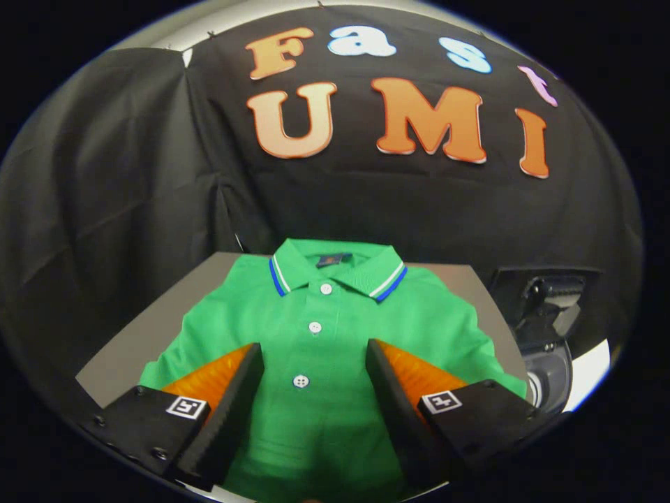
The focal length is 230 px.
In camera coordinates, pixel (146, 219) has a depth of 63.1 cm.
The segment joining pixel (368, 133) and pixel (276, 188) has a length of 44.4 cm.
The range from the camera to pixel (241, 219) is 99.7 cm.
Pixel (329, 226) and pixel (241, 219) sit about 42.4 cm from each other.
